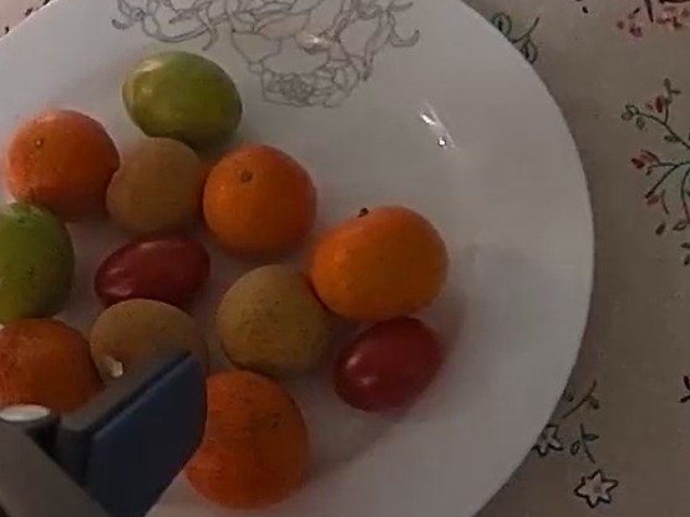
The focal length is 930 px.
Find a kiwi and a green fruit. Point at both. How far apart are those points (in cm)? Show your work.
Kiwi: at (269, 323), depth ≈ 20.9 cm
Green fruit: at (20, 256), depth ≈ 21.4 cm
Offset across the image ≈ 6.7 cm
Depth offset = 21.4 - 20.9 = 0.5 cm
Straight-line distance = √(offset across the image² + depth offset²) = √(6.7² + 0.5²) = 6.7 cm
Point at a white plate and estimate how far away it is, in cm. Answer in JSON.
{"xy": [359, 65], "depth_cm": 27.3}
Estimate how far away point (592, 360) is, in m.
0.23
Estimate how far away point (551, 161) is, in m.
0.25
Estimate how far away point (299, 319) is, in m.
0.21
